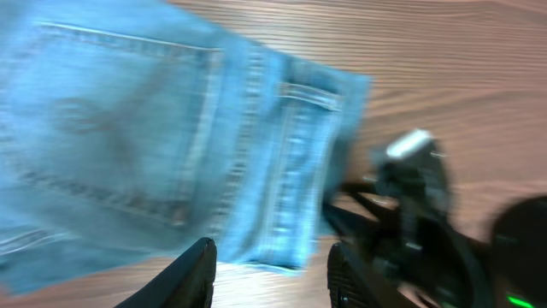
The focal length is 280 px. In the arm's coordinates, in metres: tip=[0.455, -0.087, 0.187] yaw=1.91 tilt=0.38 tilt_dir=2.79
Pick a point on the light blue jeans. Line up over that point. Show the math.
Light blue jeans: pixel (177, 129)
Spot straight below the gripper: (229, 164)
Gap right in the image ≈ -0.042 m
Gap up in the image ≈ 0.030 m
Image right, in the arm's axes = (cos(yaw), sin(yaw)) = (cos(1.91), sin(1.91)) = (-0.333, 0.943)
Image up, in the arm's axes = (-sin(yaw), cos(yaw)) = (-0.943, -0.333)
Move = gap right × image right + gap up × image up = -0.042 × (-0.333, 0.943) + 0.030 × (-0.943, -0.333) = (-0.014, -0.050) m
Target = tip + move = (0.455, -0.087) + (-0.014, -0.050) = (0.441, -0.137) m
Length of the move = √((-0.014)² + (-0.050)²) = 0.052 m
Already lined up (within 0.02 m)? 0.052 ≥ 0.02, so no
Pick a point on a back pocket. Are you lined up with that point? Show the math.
Back pocket: pixel (108, 93)
Spot straight below the gripper: (229, 164)
Gap right in the image ≈ -0.096 m
Gap up in the image ≈ 0.059 m
Image right, in the arm's axes = (cos(yaw), sin(yaw)) = (cos(1.91), sin(1.91)) = (-0.333, 0.943)
Image up, in the arm's axes = (-sin(yaw), cos(yaw)) = (-0.943, -0.333)
Move = gap right × image right + gap up × image up = -0.096 × (-0.333, 0.943) + 0.059 × (-0.943, -0.333) = (-0.024, -0.110) m
Target = tip + move = (0.455, -0.087) + (-0.024, -0.110) = (0.431, -0.197) m
Length of the move = √((-0.024)² + (-0.110)²) = 0.113 m
Lined up (within 0.02 m)? 0.113 ≥ 0.02, so no
